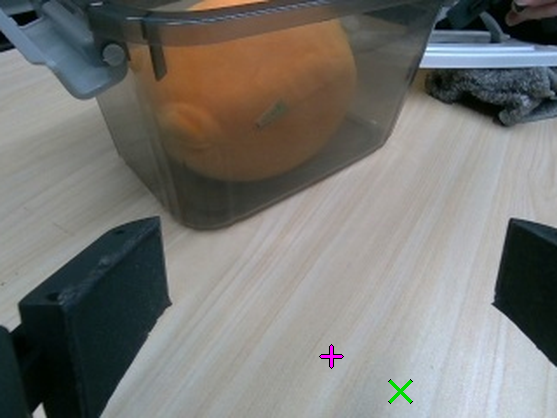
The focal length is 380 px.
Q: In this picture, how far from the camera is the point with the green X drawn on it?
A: approx. 17.0 cm
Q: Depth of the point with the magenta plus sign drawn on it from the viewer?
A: approx. 18.1 cm
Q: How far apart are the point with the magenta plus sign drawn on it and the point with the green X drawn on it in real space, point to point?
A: approx. 3.5 cm
